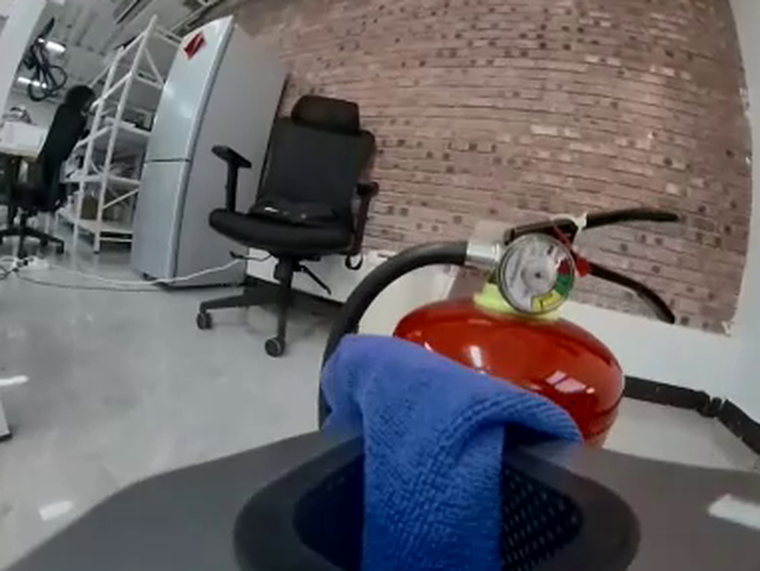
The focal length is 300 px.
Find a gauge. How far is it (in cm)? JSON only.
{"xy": [535, 272], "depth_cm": 13.0}
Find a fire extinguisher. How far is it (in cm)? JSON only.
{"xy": [509, 332], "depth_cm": 12.8}
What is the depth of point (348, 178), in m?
1.41
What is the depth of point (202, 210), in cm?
137.7
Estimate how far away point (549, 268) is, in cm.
13.0
